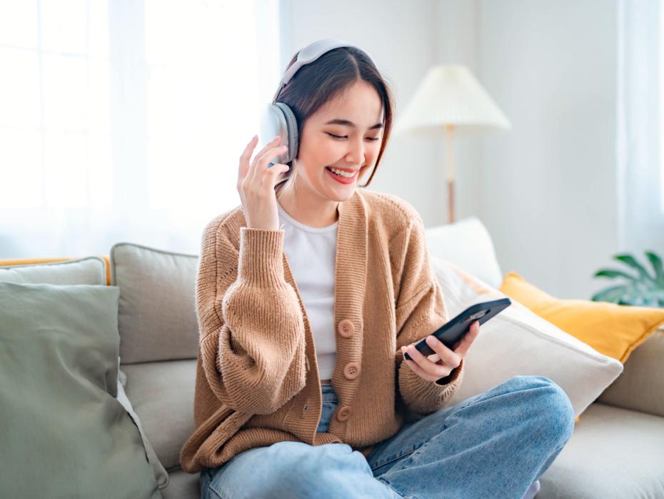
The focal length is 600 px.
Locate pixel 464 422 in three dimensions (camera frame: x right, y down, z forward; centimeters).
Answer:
(24, 31, 106)

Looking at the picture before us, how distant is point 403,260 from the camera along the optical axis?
1293 millimetres

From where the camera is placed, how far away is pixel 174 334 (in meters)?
1.45

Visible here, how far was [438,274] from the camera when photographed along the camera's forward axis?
1.61 m

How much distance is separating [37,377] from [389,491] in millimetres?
619

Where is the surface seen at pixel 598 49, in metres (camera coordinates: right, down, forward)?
(1.19, -0.89, 2.66)

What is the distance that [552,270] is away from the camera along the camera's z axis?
296 centimetres

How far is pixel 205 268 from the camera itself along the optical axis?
1.14m

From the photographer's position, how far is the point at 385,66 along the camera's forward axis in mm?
2926

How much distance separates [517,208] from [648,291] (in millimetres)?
934

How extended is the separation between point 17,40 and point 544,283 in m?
2.48

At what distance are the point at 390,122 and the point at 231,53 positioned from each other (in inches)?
50.8

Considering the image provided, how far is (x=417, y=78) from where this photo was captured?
3.06 meters

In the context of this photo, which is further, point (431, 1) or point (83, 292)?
point (431, 1)

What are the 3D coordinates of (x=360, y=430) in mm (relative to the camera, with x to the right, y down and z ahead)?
(55, 354, 1171)

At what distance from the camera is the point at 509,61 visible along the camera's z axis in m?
3.04

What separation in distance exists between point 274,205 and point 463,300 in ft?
2.26

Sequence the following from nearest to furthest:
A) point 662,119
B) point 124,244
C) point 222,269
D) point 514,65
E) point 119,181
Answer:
point 222,269, point 124,244, point 119,181, point 662,119, point 514,65

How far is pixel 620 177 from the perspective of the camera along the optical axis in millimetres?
2619

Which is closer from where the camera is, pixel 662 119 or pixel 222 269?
pixel 222 269

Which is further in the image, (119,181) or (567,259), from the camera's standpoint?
(567,259)

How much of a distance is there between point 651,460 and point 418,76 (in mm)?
2297

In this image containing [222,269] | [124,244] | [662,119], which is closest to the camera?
[222,269]
